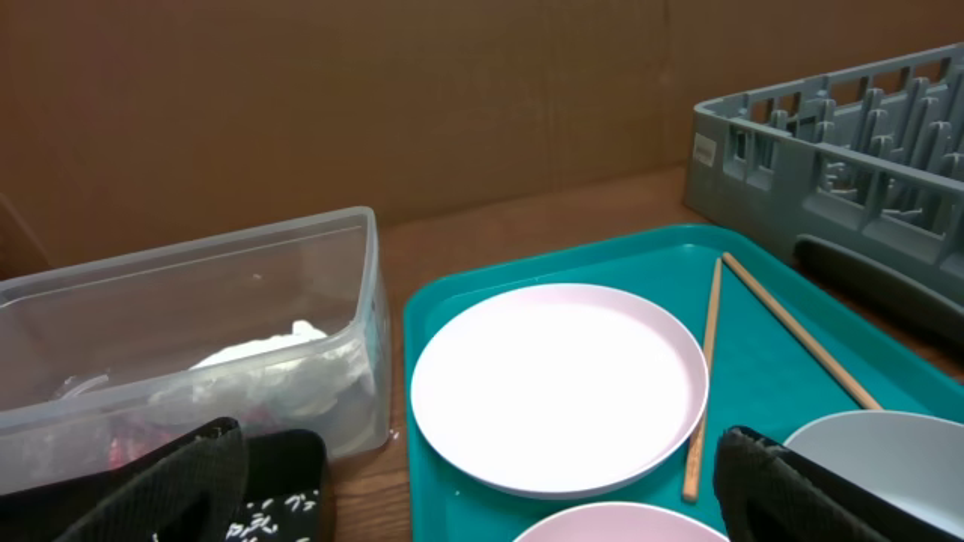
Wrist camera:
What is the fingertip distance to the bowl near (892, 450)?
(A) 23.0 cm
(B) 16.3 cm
A
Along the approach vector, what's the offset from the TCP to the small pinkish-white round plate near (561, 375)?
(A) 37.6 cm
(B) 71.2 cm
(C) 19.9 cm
C
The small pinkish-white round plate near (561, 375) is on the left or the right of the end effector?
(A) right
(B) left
A
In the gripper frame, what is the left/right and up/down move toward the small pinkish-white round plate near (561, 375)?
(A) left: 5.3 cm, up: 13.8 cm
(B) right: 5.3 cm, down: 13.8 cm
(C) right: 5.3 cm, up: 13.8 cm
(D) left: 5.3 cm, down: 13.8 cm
B
